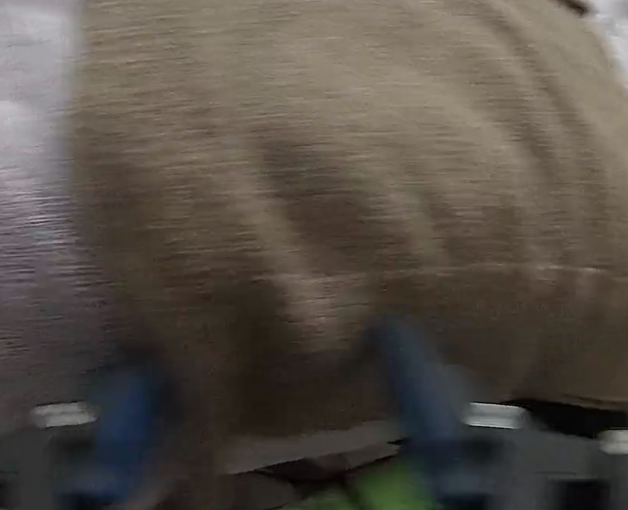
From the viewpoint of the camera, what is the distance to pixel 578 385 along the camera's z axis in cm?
22.1

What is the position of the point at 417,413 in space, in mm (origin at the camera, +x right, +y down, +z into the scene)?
(20, 30, 86)

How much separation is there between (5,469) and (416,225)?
11.8 cm

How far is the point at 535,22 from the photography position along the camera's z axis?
0.269m

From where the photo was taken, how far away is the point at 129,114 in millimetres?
108

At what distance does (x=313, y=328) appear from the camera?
118 mm

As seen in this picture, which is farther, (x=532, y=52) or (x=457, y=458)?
(x=532, y=52)

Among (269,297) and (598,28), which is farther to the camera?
(598,28)

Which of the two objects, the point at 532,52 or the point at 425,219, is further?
the point at 532,52

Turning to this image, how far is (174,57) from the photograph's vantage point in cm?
12.0

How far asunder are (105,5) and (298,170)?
0.078 m

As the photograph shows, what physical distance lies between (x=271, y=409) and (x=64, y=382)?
59 mm

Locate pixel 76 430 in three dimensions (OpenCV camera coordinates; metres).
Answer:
(-0.041, 0.032, 0.073)

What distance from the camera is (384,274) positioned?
13.3 cm

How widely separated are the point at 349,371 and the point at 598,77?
29.8cm

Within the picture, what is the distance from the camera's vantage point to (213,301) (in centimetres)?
10.9

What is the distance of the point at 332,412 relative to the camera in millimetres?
142

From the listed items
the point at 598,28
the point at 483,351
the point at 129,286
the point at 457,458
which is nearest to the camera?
the point at 457,458

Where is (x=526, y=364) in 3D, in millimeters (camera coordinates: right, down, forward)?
(91, 48, 188)

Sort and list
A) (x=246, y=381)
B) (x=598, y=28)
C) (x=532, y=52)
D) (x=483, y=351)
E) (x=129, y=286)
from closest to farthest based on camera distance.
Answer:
(x=129, y=286), (x=246, y=381), (x=483, y=351), (x=532, y=52), (x=598, y=28)

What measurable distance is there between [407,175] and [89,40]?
3.95 inches

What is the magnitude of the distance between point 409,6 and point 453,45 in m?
0.027

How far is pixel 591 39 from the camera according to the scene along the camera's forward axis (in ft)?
1.086
